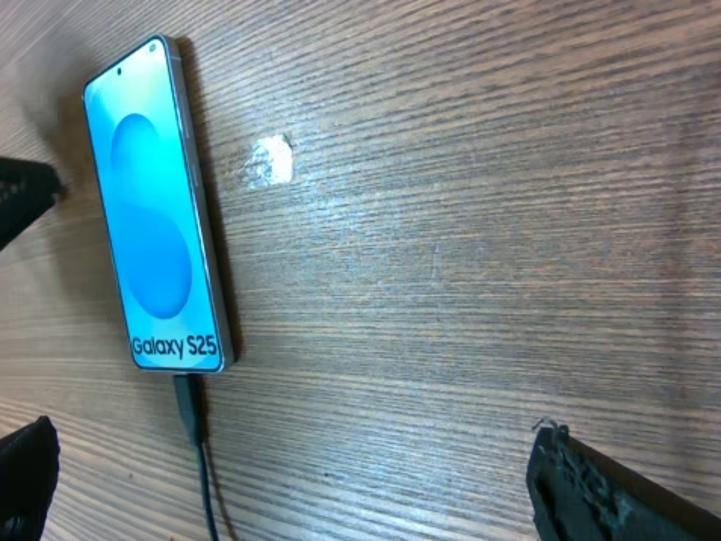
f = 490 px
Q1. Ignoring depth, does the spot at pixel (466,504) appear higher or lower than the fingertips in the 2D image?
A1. lower

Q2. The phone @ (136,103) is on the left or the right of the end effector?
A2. left

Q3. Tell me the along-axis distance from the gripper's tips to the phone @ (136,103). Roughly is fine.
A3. 0.16 meters

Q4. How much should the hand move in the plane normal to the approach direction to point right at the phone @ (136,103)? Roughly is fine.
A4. left 0.07 meters; up 0.05 meters

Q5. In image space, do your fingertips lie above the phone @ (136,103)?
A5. no

